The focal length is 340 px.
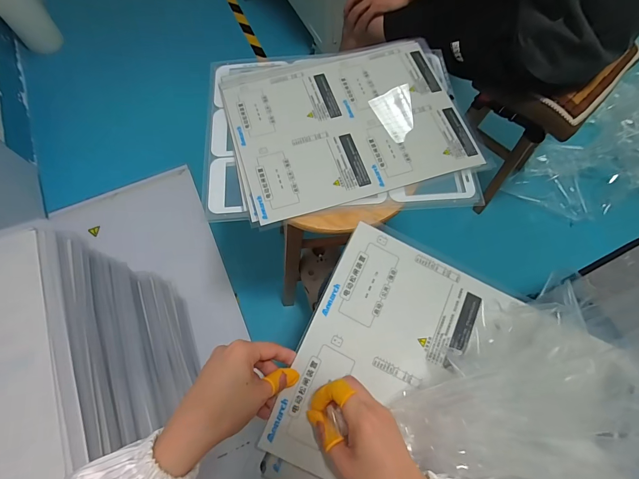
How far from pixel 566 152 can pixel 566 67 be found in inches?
26.56

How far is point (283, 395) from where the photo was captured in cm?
35.2

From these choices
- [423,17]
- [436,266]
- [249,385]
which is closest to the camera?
[249,385]

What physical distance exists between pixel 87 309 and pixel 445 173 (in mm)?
623

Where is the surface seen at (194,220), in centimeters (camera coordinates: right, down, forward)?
(-43.2, -6.6, 117.9)

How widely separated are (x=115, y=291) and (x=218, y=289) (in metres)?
0.438

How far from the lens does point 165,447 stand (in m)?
0.264

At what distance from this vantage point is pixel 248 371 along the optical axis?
1.021 feet

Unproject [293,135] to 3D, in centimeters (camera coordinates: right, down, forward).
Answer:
(-4.3, -17.0, 55.6)

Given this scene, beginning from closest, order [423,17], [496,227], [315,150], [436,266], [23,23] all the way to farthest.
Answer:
[436,266], [315,150], [423,17], [496,227], [23,23]

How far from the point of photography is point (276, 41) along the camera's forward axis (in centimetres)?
152.5

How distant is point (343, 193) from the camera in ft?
1.696

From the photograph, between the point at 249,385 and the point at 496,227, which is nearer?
the point at 249,385

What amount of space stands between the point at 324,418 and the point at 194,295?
2.837 feet

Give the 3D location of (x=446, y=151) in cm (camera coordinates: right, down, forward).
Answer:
(20.2, -14.1, 54.3)

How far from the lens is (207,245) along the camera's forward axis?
1154 millimetres

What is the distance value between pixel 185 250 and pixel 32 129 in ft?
3.140

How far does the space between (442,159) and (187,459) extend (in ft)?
1.647

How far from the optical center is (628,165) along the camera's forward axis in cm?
120.6

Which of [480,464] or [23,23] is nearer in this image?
[480,464]

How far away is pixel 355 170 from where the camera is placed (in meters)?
0.532

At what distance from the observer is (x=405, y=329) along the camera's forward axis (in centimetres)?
52.5

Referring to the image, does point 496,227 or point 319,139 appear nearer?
point 319,139
